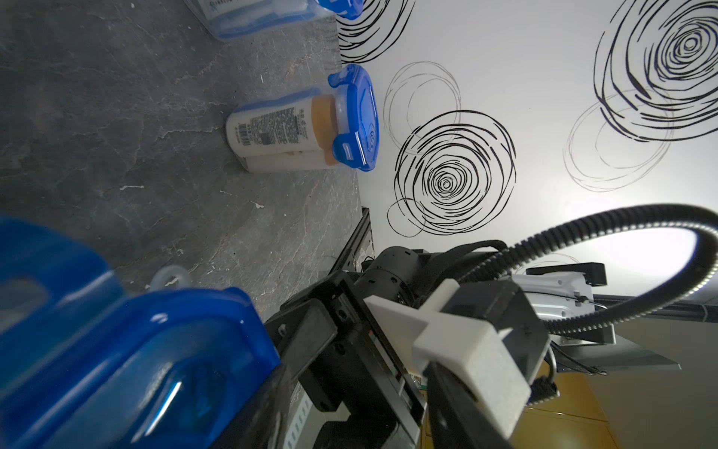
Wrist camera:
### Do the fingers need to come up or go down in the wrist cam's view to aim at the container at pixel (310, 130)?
I'd say up.

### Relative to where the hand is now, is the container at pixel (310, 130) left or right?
From what I can see, left.

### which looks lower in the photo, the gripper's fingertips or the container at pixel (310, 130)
The gripper's fingertips are lower in the photo.

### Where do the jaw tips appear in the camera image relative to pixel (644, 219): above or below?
The jaw tips appear below pixel (644, 219) in the camera image.

